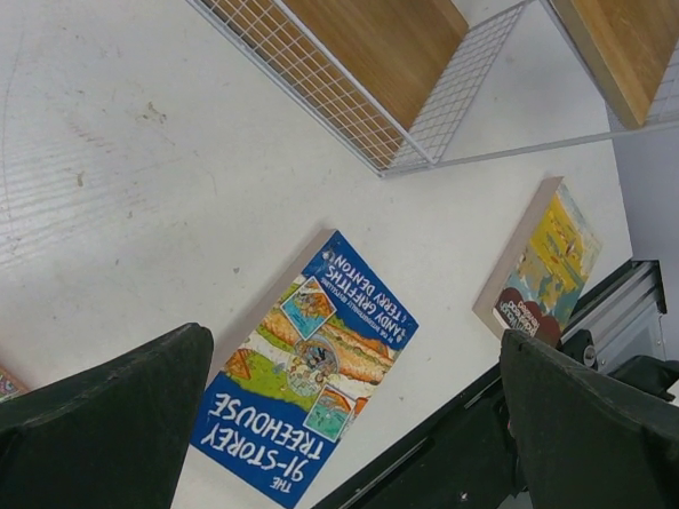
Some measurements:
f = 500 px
**Question:** is the yellow-brown book located at (x=544, y=269) down or up from the blue book located at (x=266, y=435) in the frame
**Answer:** up

**Question:** If the robot picked up the blue book located at (x=266, y=435), would it need to carry it left or right to reach the yellow-brown book located at (x=544, y=269)?
**Answer:** right

**Question:** To get the yellow-brown book located at (x=544, y=269) over to the blue book located at (x=266, y=435), would it have to move closer to the camera or farther from the camera?
**Answer:** closer

